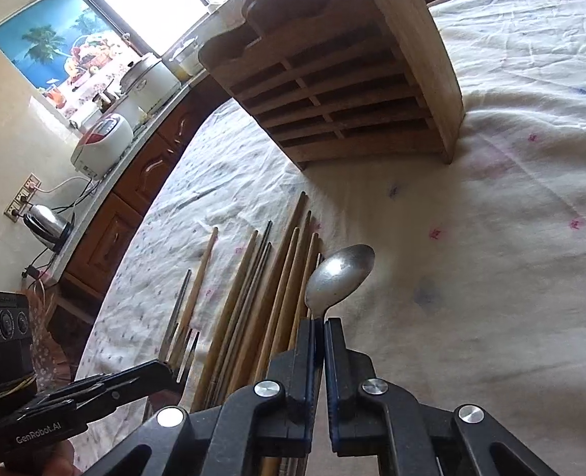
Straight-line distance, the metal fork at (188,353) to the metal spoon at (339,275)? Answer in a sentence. Measured point to point, the metal fork at (188,353) and the metal spoon at (339,275) are 140 mm apart.
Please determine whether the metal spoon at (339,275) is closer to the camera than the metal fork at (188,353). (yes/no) yes
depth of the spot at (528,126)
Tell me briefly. The spot at (528,126) is at a depth of 132 mm.
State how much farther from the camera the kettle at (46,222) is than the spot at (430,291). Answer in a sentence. The additional distance from the camera to the kettle at (46,222), beyond the spot at (430,291), is 775 mm.
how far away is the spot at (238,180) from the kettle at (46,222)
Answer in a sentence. The Euclidean distance from the kettle at (46,222) to the spot at (238,180) measures 1045 mm.
